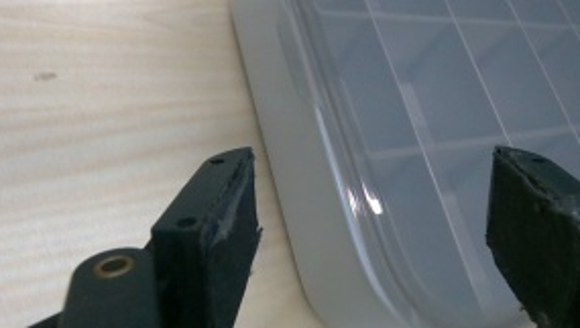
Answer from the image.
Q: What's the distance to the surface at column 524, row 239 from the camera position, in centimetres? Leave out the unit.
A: 8
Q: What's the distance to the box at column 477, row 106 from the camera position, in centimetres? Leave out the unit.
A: 22
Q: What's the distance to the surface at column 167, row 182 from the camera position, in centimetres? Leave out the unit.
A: 22
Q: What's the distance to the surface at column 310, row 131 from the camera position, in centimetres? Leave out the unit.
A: 20
